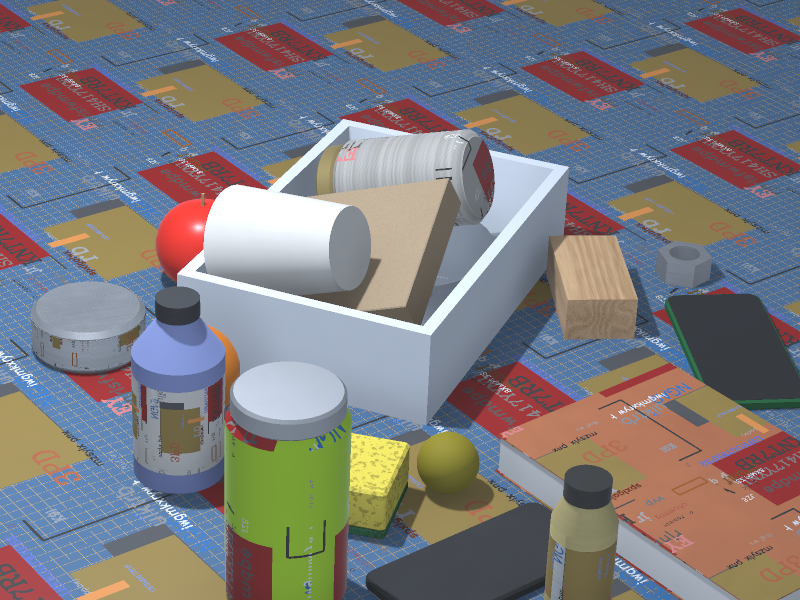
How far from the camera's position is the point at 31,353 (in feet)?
5.564

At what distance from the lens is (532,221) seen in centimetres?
177.0

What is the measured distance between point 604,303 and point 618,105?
0.439 meters

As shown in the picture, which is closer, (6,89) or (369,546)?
(369,546)

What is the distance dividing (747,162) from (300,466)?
2.612 feet

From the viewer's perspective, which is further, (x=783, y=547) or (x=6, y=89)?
(x=6, y=89)

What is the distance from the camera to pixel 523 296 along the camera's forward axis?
1.794 m

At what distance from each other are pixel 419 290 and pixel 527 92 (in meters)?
0.532

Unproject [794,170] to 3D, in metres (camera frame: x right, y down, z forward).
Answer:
(0.351, -0.115, 2.018)

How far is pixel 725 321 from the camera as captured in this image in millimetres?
1760

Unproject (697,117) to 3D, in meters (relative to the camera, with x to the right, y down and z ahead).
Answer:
(0.277, -0.170, 2.108)

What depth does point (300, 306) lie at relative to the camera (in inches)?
64.00

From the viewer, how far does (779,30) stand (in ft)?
7.545

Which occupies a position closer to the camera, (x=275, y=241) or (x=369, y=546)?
(x=369, y=546)

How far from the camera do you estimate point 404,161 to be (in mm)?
1757

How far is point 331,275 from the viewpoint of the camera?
5.327 feet

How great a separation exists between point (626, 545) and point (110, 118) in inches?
30.48
